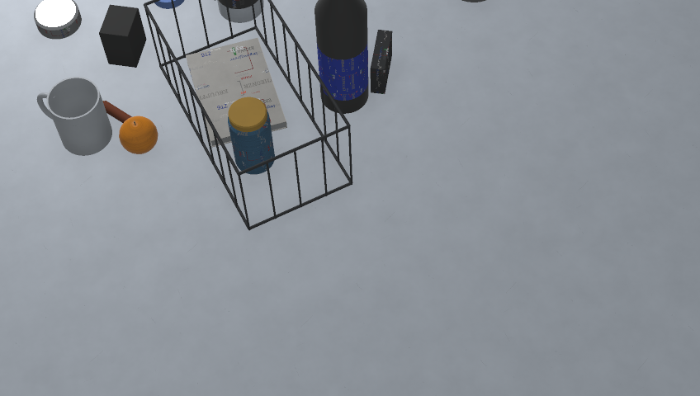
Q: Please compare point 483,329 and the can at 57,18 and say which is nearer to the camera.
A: Point 483,329
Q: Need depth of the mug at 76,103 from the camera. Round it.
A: 2.1 meters
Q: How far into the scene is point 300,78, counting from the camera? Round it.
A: 2.1 meters
